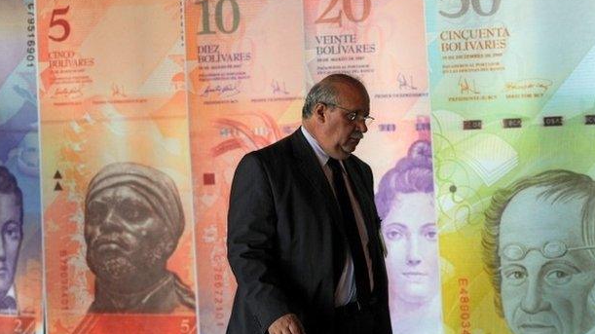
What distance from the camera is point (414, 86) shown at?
4.69 m

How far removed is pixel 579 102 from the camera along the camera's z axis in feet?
14.7

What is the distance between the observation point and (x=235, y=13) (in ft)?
16.2

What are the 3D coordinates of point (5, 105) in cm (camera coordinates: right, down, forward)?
(-176, -37, 551)

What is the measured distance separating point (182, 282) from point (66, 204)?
82cm

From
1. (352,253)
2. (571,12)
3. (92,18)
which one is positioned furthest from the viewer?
(92,18)

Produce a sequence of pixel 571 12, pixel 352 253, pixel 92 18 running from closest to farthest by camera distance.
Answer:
pixel 352 253
pixel 571 12
pixel 92 18

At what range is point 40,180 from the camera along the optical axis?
17.7ft

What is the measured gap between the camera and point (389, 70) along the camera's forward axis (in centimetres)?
472

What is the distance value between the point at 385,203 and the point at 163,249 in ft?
4.42

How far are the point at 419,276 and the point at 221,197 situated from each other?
3.72 ft

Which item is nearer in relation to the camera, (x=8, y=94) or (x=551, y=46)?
(x=551, y=46)

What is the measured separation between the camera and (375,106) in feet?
15.6

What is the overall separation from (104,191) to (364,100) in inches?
107

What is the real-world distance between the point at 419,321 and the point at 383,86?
1222 millimetres

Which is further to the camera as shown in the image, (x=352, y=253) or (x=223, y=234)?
(x=223, y=234)

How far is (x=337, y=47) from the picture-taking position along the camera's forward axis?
15.6 ft

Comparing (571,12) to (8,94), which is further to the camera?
(8,94)

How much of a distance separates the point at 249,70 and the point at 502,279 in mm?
1702

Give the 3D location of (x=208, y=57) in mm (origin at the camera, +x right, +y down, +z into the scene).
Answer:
(-478, -589, 4954)

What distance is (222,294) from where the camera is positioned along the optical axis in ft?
16.3

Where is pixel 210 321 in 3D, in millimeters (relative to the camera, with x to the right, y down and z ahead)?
(-471, 842, 4993)

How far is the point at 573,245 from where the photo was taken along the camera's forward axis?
4520 millimetres
